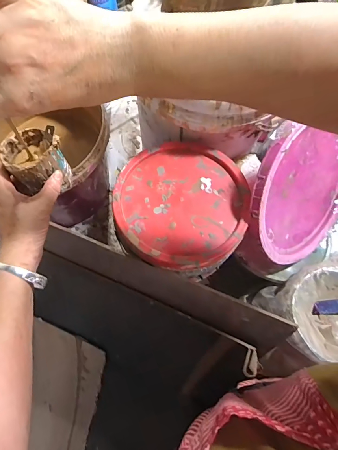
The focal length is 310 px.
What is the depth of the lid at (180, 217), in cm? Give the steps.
Opposite edges: (111, 206), (250, 206)
True size ≈ 19.2 cm
Apparent size = 250 - 111 = 139 px
Depth = focal length * true size / apparent size = 310 * 19.2 / 139 = 42.8 cm
